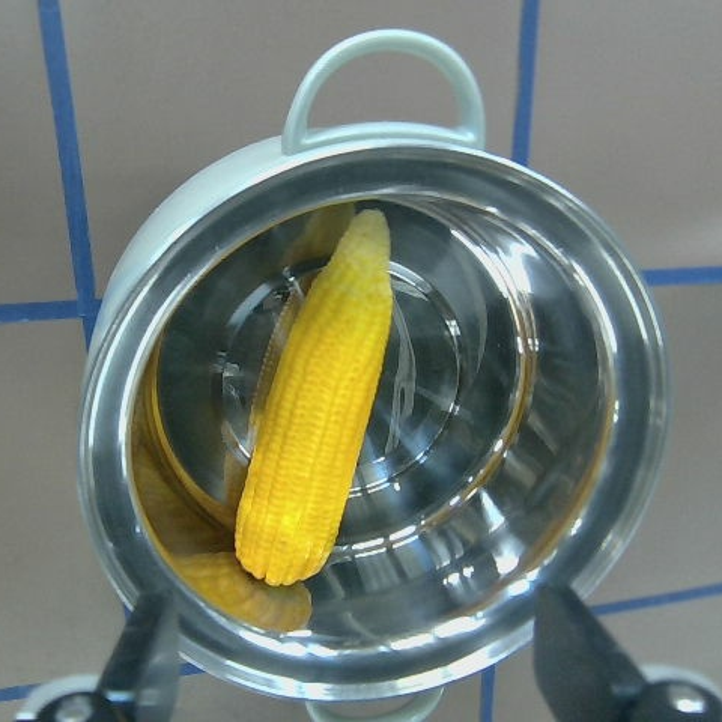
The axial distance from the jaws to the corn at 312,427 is 15 centimeters.
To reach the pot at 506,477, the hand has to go right.
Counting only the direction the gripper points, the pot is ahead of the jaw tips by 18 centimeters.
